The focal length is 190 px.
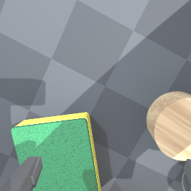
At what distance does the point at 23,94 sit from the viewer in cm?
19.1

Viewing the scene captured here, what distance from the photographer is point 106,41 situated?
0.18 m

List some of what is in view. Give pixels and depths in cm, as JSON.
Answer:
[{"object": "sponge", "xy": [62, 168], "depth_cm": 17.4}, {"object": "cylinder", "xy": [184, 125], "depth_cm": 15.3}]

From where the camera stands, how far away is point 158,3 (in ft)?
0.55

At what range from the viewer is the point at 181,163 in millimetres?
193
